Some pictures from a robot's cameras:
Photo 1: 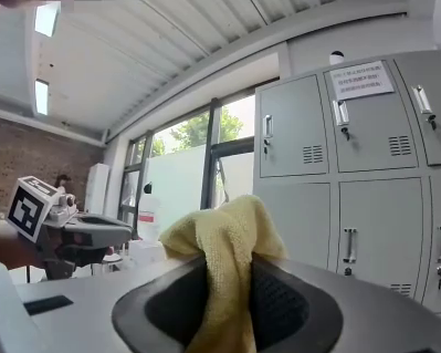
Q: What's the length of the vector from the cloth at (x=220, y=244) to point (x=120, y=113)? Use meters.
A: 3.87 m
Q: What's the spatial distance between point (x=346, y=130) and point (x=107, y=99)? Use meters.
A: 3.48 m
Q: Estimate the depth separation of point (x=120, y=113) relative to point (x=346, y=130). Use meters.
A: 2.63 m
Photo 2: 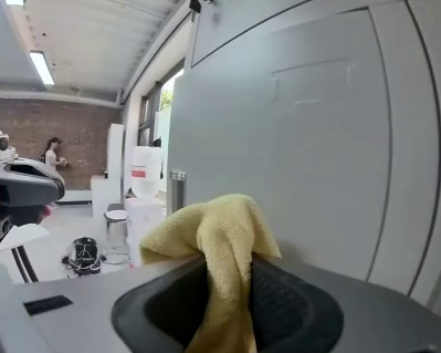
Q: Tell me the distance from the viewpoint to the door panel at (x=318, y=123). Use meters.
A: 0.10 m
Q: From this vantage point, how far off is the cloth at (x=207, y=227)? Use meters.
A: 0.10 m
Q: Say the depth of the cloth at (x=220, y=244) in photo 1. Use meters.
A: 0.10 m
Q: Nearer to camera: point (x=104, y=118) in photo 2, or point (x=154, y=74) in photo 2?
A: point (x=154, y=74) in photo 2
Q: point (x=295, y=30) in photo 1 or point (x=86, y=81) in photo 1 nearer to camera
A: point (x=295, y=30) in photo 1
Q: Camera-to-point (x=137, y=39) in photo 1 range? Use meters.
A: 1.41 m
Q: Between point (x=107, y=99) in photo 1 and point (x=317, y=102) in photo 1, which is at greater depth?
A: point (x=107, y=99) in photo 1
